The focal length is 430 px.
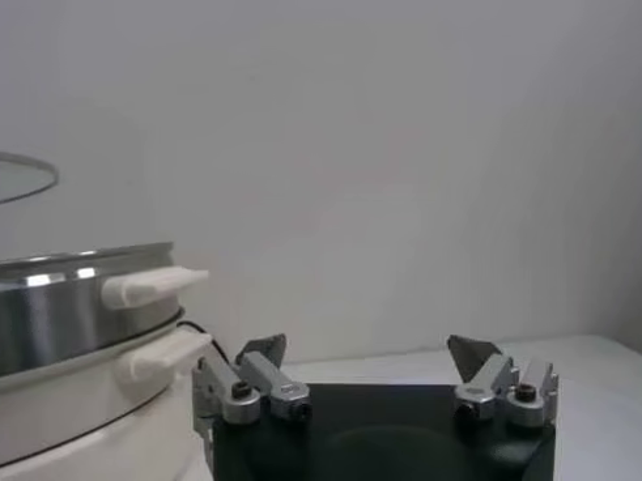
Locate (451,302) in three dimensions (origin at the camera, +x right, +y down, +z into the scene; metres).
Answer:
(0.211, 0.100, 0.675)

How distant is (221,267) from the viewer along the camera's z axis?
707 millimetres

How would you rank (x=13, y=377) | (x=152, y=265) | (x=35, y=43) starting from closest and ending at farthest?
(x=13, y=377) → (x=152, y=265) → (x=35, y=43)

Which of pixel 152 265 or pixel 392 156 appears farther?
pixel 392 156

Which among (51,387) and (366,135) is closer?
(51,387)

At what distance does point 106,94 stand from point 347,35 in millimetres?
396

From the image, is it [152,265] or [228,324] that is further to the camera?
[228,324]

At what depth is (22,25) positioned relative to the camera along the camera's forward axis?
71.5 centimetres

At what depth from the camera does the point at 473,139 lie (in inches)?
25.86

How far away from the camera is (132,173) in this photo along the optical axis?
0.711m

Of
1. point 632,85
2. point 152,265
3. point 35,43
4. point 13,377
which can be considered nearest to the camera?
point 13,377

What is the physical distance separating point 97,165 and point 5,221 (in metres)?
0.185

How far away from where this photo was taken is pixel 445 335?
678 mm

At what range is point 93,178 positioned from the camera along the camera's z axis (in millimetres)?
718

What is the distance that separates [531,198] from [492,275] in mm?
136

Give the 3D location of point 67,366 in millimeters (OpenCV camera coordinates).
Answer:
(-172, 86, 300)

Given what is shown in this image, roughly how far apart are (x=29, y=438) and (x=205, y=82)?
55.2cm

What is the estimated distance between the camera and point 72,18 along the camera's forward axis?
705mm

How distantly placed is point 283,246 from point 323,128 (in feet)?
0.648

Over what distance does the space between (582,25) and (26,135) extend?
901 millimetres

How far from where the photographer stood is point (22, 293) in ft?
0.947

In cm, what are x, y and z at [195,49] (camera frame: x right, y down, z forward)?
(-19.7, -30.3, 68.9)

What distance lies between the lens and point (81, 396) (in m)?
0.309
